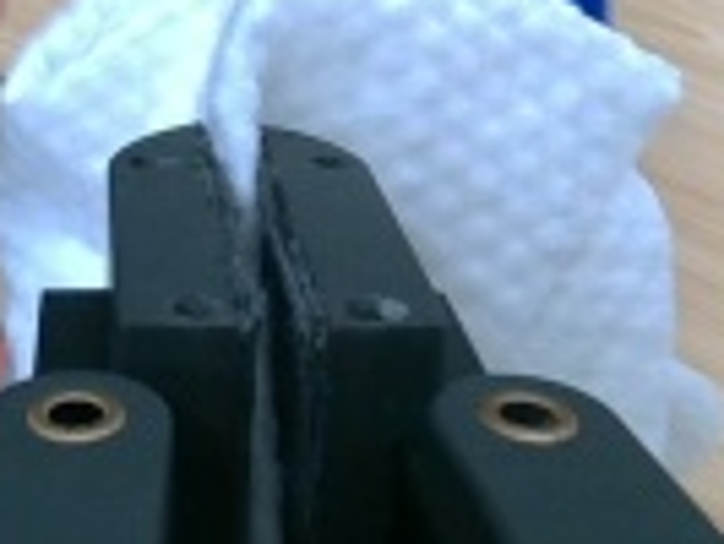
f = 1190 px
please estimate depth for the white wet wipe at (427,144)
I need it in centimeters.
12.2 cm

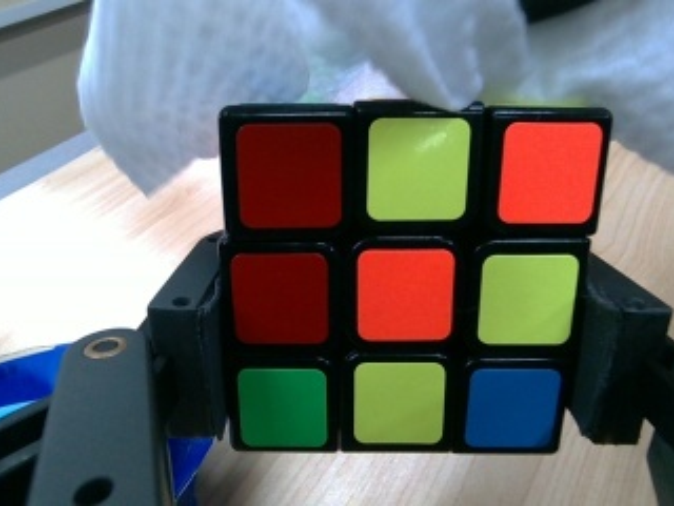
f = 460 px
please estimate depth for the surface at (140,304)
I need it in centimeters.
26.8 cm

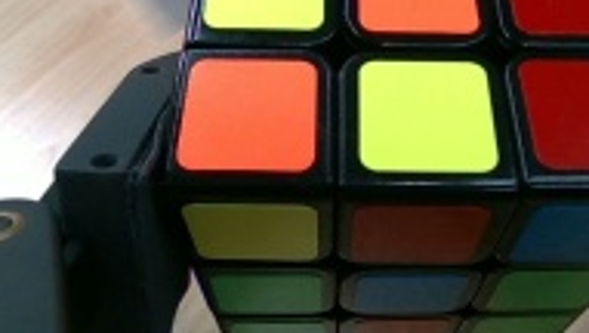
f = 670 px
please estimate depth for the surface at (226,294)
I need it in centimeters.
9.1 cm

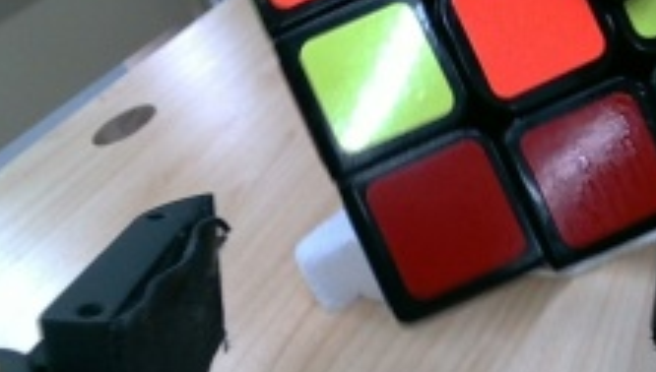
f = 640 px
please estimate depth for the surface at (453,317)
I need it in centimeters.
21.1 cm

